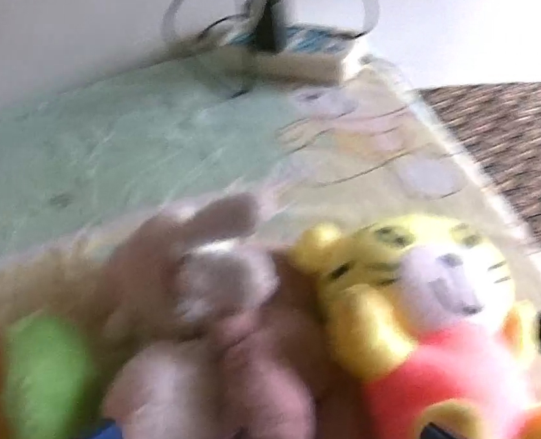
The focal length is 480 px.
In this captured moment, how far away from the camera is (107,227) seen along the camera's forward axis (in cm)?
38.8

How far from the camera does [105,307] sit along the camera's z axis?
29.8cm

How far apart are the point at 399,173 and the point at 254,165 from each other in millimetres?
130

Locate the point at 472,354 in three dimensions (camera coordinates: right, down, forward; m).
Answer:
(0.103, 0.065, 0.223)

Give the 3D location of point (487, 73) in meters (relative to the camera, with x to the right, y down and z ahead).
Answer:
(0.377, -0.275, 0.771)

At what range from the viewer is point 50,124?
0.514 m

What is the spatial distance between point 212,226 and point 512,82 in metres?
0.774

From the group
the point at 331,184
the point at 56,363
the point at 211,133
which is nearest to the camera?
the point at 56,363

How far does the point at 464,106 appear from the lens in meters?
0.761

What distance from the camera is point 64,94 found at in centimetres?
56.0

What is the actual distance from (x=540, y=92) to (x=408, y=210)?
0.654 m

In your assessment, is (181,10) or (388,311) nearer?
(388,311)

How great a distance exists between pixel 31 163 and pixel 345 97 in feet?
1.125

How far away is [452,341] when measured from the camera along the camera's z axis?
0.228 meters

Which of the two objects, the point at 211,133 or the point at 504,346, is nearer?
the point at 504,346

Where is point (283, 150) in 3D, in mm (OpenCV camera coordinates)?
(12, -66, 455)

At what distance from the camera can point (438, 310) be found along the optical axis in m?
0.235

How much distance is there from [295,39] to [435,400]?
0.463 m

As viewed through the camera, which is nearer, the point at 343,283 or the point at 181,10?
the point at 343,283

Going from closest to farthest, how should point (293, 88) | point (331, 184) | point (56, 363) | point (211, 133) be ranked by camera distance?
point (56, 363) → point (331, 184) → point (211, 133) → point (293, 88)

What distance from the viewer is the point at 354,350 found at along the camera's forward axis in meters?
0.219

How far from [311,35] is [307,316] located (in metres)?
0.411

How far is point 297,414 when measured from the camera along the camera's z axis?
0.195m
